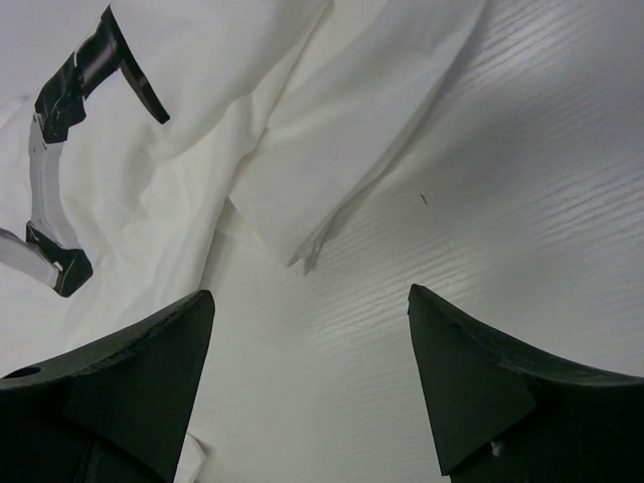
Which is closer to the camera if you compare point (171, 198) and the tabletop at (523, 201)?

tabletop at (523, 201)

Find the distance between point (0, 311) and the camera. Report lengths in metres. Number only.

0.419

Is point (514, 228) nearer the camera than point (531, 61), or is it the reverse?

point (531, 61)

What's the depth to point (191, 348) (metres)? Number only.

0.124

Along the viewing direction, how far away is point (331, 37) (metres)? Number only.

0.191

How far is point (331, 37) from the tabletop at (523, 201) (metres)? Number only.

0.120

